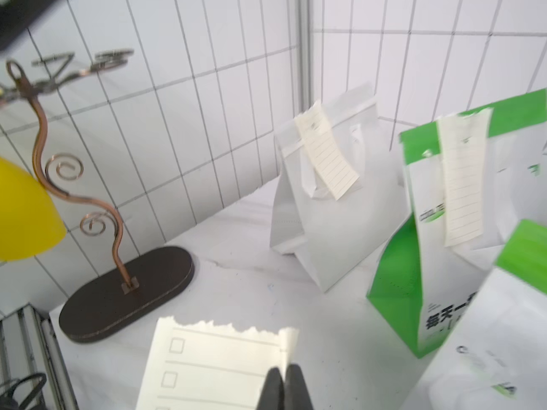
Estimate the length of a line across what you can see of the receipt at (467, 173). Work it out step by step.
Real size ~ 12.9 cm
Edge pixels: (464, 115), (472, 238)
Apparent size = sqrt((472 - 464)**2 + (238 - 115)**2) = 123 px
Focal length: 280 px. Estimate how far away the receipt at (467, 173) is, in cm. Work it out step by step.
Distance from the camera = focal length * real size / apparent size = 280 * 12.9 / 123 = 29.4 cm
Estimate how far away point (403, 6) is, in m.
0.533
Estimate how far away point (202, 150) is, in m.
0.629
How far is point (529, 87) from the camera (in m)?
0.455
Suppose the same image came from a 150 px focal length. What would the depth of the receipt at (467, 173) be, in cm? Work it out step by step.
Distance from the camera = focal length * real size / apparent size = 150 * 12.9 / 123 = 15.7 cm
